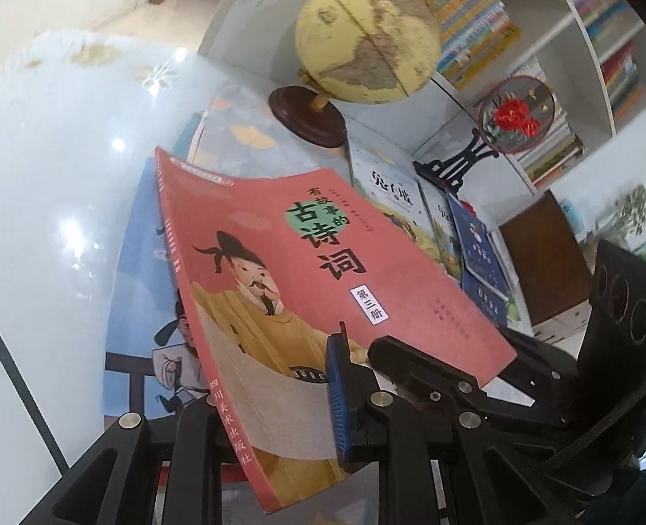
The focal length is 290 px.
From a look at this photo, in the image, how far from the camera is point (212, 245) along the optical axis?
0.134m

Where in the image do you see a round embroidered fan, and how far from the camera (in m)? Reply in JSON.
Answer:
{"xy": [516, 113], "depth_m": 0.432}

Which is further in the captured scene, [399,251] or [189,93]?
[189,93]

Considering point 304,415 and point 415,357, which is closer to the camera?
point 304,415

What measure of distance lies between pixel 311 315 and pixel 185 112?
283 mm

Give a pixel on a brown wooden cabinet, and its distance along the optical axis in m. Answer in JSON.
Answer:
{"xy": [543, 255], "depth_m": 0.731}

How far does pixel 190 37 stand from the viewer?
14.80 inches

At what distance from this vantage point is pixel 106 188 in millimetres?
186

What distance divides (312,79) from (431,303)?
0.327 metres

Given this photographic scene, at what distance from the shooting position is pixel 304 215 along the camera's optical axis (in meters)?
0.204

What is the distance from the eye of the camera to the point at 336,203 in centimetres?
21.9

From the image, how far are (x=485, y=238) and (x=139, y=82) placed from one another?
2.312 feet

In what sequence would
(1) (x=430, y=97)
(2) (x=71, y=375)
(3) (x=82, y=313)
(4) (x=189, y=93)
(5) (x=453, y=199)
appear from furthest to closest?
(5) (x=453, y=199) > (1) (x=430, y=97) > (4) (x=189, y=93) > (3) (x=82, y=313) > (2) (x=71, y=375)

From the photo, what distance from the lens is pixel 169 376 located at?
13.3cm

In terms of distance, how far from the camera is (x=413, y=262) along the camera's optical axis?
0.177 metres

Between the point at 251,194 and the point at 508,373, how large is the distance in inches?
8.25

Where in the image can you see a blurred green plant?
(633, 217)

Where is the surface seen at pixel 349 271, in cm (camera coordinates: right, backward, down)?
(1.6, -17.4, 0.5)

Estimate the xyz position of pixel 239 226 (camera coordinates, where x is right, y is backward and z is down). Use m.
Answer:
(-0.049, -0.167, -0.022)

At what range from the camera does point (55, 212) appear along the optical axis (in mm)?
150

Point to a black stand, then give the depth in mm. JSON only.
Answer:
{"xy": [457, 165], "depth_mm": 574}
